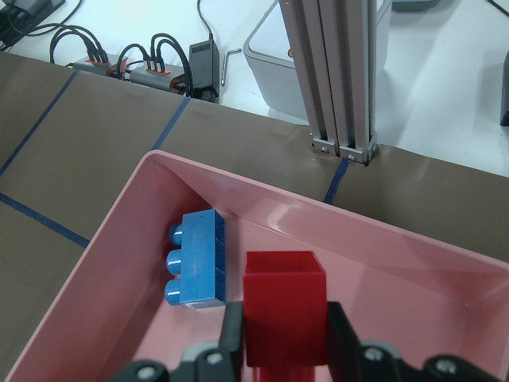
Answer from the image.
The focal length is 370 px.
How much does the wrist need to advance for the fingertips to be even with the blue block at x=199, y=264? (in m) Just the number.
0.205
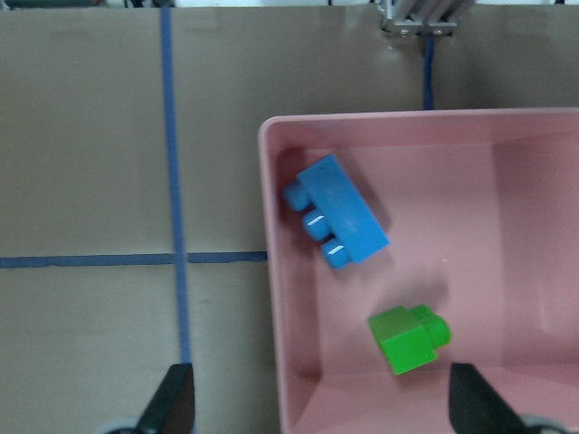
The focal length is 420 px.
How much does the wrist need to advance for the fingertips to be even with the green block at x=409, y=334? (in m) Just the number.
0.183
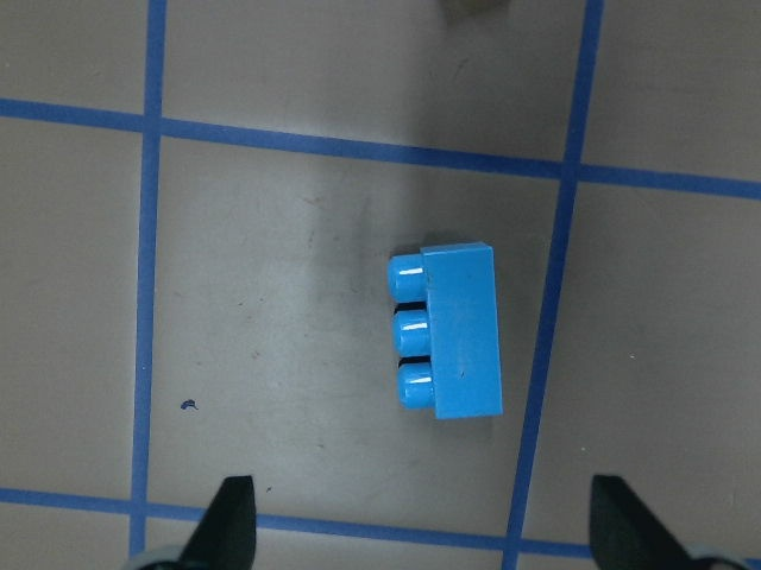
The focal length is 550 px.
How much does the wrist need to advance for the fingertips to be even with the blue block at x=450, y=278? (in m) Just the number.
0.141
